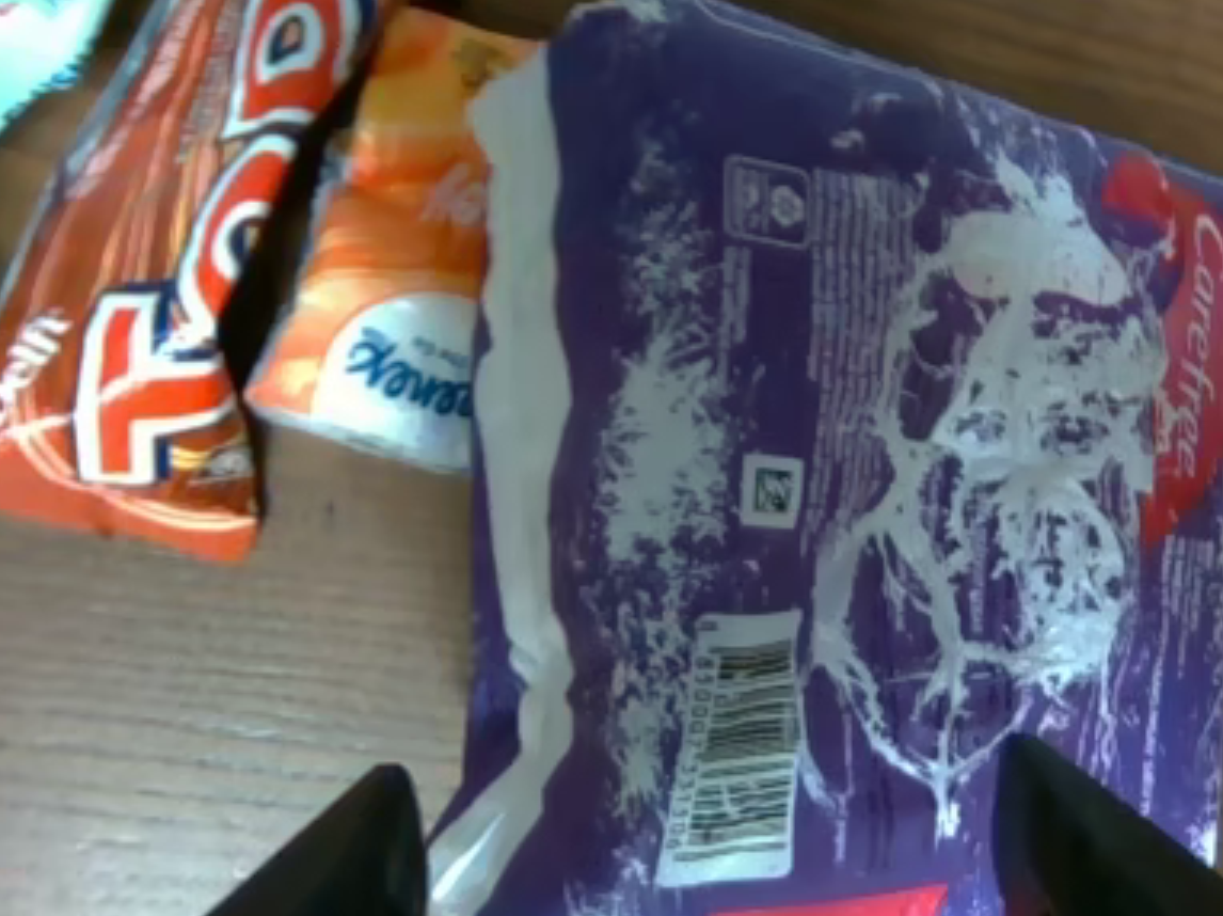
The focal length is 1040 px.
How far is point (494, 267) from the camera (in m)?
0.133
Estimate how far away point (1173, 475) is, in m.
0.158
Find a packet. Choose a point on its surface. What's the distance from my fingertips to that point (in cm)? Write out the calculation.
Where the fingertips would meet: pixel (679, 848), depth: about 9.5 cm
Packet: pixel (360, 379), depth: about 15.9 cm
Forward = object depth - fingertip depth = 15.9 - 9.5 = 6.4 cm
Right of the fingertips: about -4.9 cm
Down from the fingertips: about -4.8 cm
Total distance = sqrt(forward^2 + right^2 + down^2) = sqrt(6.4^2 + (-4.9)^2 + (-4.8)^2) = 9.4 cm
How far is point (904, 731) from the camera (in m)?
0.134
